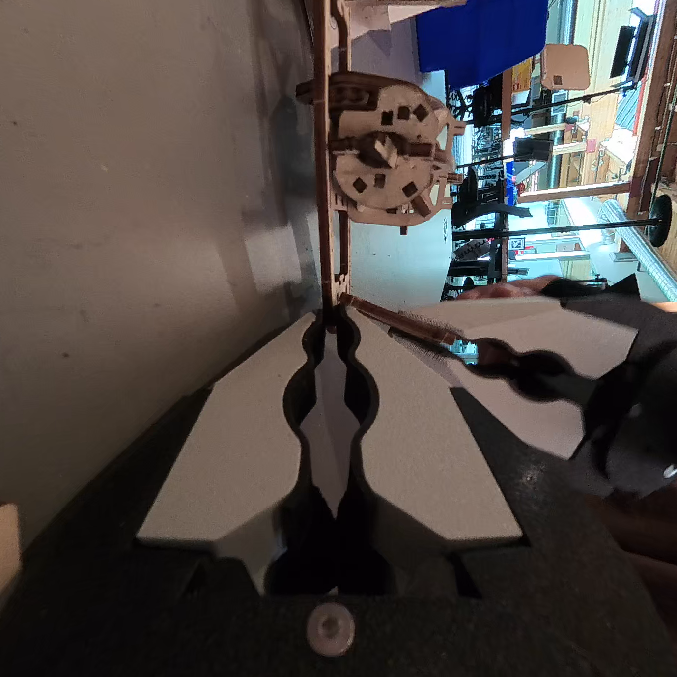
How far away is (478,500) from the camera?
6.9 cm

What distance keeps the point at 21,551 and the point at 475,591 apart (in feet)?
0.235

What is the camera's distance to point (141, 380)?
85mm

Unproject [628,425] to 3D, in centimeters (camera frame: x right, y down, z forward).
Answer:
(12.9, 3.9, 17.5)

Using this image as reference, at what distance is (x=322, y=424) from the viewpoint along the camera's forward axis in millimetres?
174

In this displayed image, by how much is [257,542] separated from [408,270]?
0.967 feet

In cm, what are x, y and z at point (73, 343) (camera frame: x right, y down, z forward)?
(-4.8, 0.1, 7.1)

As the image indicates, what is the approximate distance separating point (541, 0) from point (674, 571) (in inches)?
17.14

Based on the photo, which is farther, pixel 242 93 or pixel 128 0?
pixel 242 93

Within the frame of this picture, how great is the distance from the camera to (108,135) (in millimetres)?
79

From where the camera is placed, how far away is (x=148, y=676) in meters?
0.044

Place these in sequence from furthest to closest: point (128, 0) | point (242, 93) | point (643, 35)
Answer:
point (643, 35), point (242, 93), point (128, 0)

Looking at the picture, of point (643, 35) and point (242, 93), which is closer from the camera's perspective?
point (242, 93)

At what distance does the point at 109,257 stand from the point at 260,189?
63 millimetres

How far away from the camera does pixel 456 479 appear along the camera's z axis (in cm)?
7.3

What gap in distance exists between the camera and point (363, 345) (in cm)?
11.2

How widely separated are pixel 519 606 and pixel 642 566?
1.057ft

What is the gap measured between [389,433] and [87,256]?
0.224 feet

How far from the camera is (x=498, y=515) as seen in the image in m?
0.067

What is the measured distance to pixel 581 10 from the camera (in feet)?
15.941

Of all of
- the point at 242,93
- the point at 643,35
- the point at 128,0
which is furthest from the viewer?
the point at 643,35

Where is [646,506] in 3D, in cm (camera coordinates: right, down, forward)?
(24.9, 13.6, 31.5)
